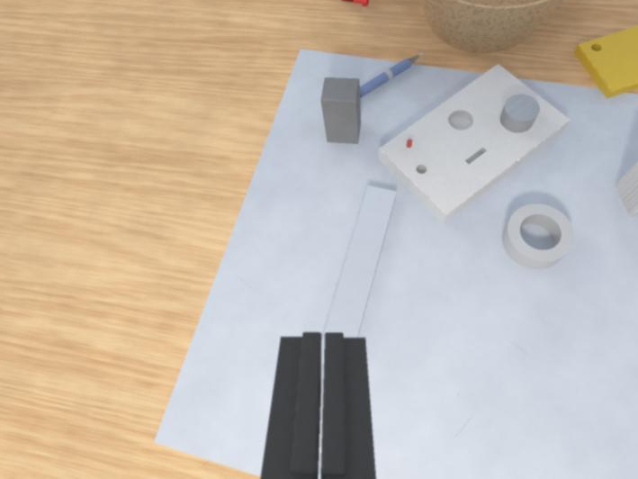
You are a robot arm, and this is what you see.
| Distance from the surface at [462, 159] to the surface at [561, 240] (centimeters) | 11 |
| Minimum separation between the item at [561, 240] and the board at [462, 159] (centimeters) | 3 |
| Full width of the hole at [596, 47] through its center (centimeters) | 1 |
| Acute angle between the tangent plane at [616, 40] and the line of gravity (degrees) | 90 |
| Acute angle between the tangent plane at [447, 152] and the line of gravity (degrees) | 90 |
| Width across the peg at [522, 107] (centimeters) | 3 |
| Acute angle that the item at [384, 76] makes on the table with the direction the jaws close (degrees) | 35 |
